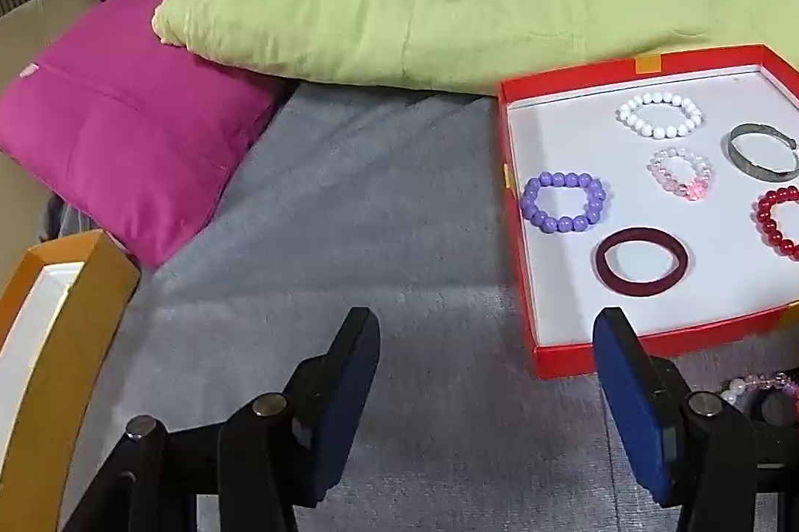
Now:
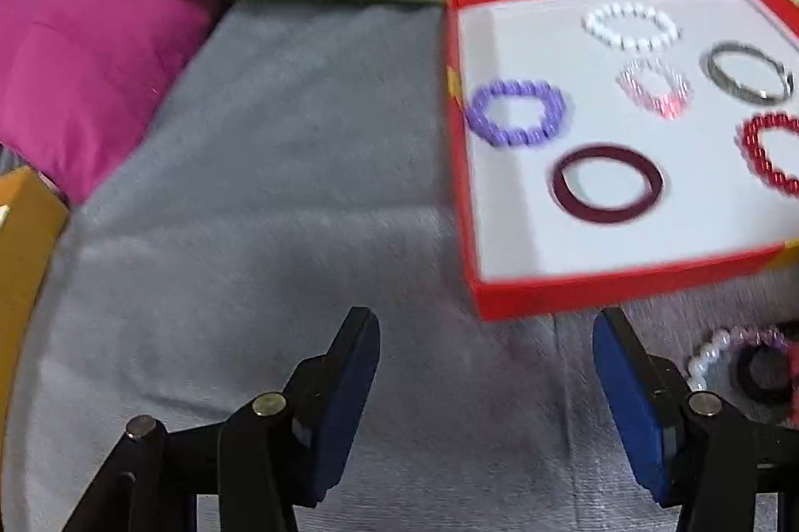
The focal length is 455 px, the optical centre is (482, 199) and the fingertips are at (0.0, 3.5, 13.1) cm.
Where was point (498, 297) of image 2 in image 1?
[552, 359]
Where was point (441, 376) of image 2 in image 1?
[505, 425]
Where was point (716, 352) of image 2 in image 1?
[733, 397]
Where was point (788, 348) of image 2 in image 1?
[794, 390]
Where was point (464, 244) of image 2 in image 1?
[523, 317]
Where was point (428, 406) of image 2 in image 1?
[495, 449]
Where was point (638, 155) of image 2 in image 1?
[667, 235]
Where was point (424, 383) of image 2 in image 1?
[491, 431]
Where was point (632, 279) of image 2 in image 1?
[663, 340]
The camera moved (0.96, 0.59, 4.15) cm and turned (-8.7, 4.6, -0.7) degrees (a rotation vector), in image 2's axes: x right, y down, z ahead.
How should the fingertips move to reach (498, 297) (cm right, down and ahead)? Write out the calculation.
Same point in image 1: (552, 359)
Lens distortion: too large to triangulate
Depth ≈ 16.4 cm
Right of the camera = (x - centre x) · depth / focal length = (498 - 482) · 16.4 / 455 = 0.6 cm
Down from the camera = (y - centre y) · depth / focal length = (297 - 199) · 16.4 / 455 = 3.5 cm
Offset = (right, down, depth) - fingertips = (0.6, 3.5, 16.4) - (0.0, 3.5, 13.1) = (0.6, 0.0, 3.3) cm
Would closing now pinch that exact spot? no
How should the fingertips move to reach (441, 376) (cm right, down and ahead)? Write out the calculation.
Same point in image 1: (505, 425)
Lens distortion: too large to triangulate
Depth ≈ 16.9 cm
Right of the camera ≈ -1.6 cm
Down from the camera ≈ 7.0 cm
Offset = (right, down, depth) - fingertips = (-1.6, 7.0, 16.9) - (0.0, 3.5, 13.1) = (-1.6, 3.5, 3.8) cm
Would closing now pinch that exact spot? no
